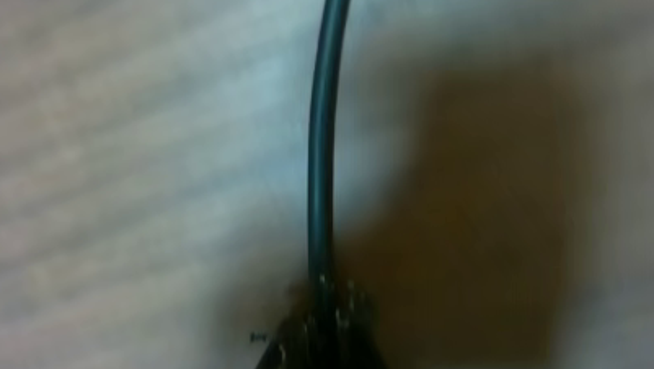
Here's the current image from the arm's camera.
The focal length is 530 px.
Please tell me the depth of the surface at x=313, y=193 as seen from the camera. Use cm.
roughly 9.3 centimeters
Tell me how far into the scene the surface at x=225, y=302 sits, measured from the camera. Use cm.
roughly 10.1 centimeters
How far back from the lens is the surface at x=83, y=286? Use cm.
roughly 10.5 centimeters
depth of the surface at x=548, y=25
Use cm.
roughly 8.4 centimeters
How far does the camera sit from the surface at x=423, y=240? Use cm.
roughly 9.3 centimeters
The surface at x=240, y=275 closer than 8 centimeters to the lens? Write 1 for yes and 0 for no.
0
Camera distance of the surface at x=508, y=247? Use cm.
roughly 9.1 centimeters
